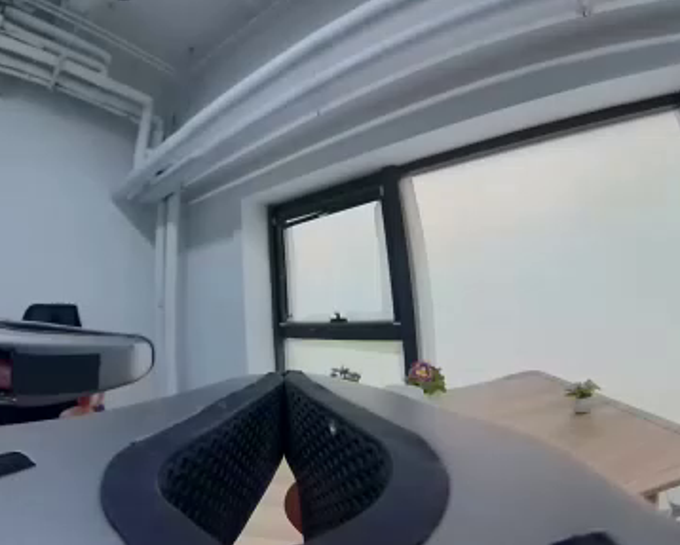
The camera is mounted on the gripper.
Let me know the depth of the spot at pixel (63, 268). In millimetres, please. 1533
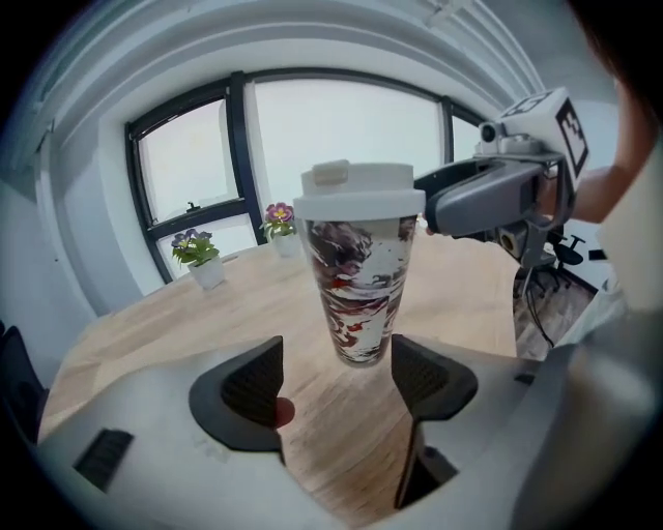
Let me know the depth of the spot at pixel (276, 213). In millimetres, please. 388
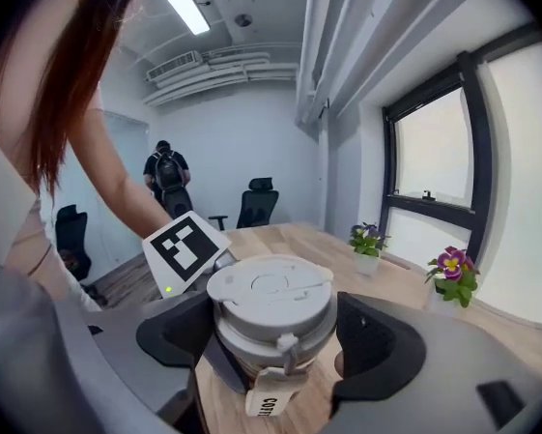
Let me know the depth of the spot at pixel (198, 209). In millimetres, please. 2524
